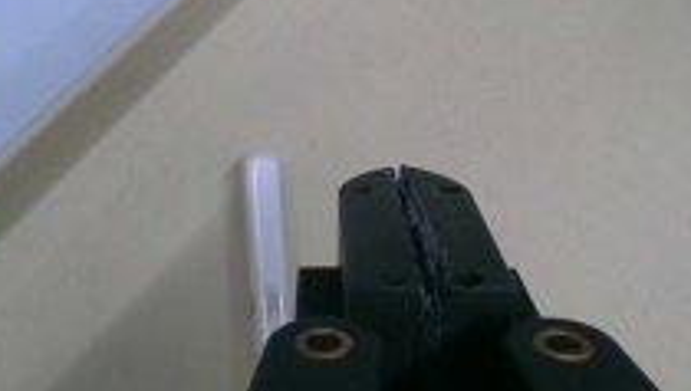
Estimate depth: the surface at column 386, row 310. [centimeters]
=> 7.3 cm
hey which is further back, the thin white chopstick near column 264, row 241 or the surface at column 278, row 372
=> the thin white chopstick near column 264, row 241
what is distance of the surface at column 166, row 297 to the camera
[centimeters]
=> 14.3 cm
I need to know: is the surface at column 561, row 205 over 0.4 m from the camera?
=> no
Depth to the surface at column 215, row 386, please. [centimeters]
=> 13.8 cm
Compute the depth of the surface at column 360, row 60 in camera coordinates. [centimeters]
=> 17.4 cm
